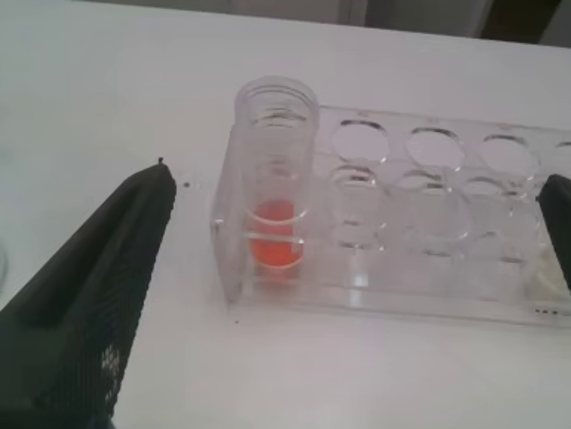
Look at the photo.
Between point (334, 9) and the red tube at (273, 178), the one that lies farther from the camera is point (334, 9).
The scene depth at point (238, 354) is 23.8 centimetres.
The estimated depth of point (522, 291) from the camera is 24.6 centimetres.
As the crow flies, point (466, 181) to the red tube at (273, 178) is 9.5 centimetres.
The z-distance from the camera to point (396, 134) is 23.7 centimetres.
From the lens, point (461, 207) is about 23.1 centimetres away.
Straight-line distance, point (461, 207) to point (424, 134): 4.1 centimetres.
